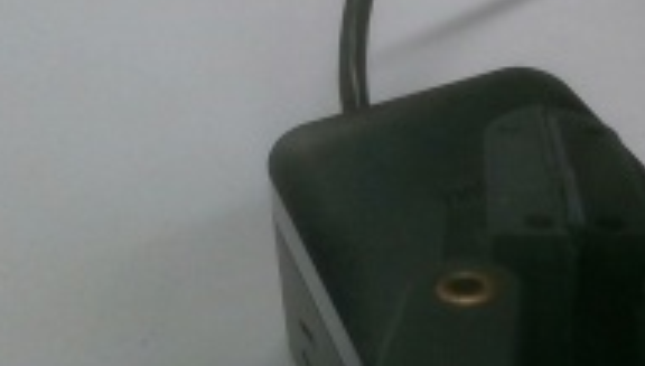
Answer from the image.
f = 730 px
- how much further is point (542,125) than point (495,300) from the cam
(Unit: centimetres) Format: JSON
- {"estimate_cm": 3.0}
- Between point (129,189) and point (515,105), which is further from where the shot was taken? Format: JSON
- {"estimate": "point (129,189)"}
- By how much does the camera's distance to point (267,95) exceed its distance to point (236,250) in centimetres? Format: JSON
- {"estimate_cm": 3.6}
